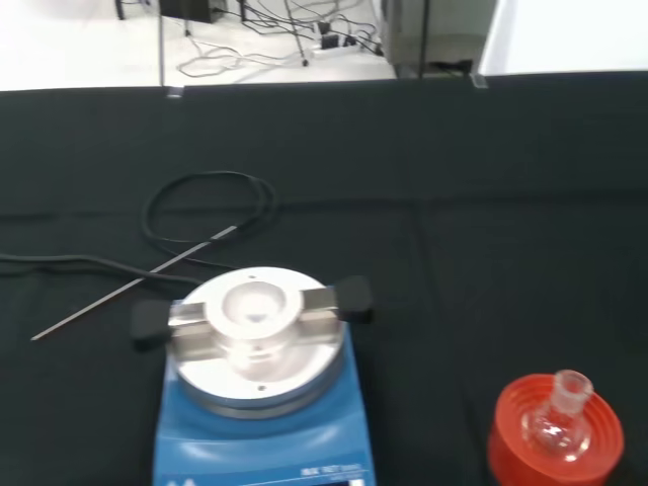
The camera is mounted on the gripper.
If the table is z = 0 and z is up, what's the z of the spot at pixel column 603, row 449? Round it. about 4 cm
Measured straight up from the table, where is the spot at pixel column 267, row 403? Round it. about 8 cm
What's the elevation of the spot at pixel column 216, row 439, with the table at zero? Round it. about 6 cm
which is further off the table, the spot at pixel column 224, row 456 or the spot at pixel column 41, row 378 the spot at pixel column 224, row 456
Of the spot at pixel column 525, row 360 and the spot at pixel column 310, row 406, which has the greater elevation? the spot at pixel column 310, row 406
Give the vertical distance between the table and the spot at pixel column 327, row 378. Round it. about 7 cm
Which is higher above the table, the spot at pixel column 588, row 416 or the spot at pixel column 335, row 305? the spot at pixel column 335, row 305
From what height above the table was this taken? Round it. about 48 cm
